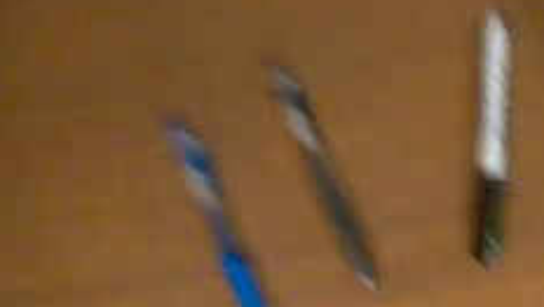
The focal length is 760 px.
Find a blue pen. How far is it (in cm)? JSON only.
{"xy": [202, 181], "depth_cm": 45.7}
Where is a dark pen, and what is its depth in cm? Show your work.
Pixel: (291, 94)
Edge pixels: (278, 66), (370, 286)
Size in pixels = sqrt((370 - 278)^2 + (286 - 66)^2) = 238 px
True size ≈ 14.1 cm
Distance from the camera = focal length * true size / size in pixels = 760 * 14.1 / 238 = 45.0 cm
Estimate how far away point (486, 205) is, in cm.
41.8
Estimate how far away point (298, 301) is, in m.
0.44
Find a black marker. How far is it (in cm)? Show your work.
Pixel: (493, 33)
Edge pixels: (487, 265), (497, 12)
Size in pixels = sqrt((497 - 487)^2 + (265 - 12)^2) = 253 px
True size ≈ 14.3 cm
Distance from the camera = focal length * true size / size in pixels = 760 * 14.3 / 253 = 43.0 cm
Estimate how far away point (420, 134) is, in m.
0.44
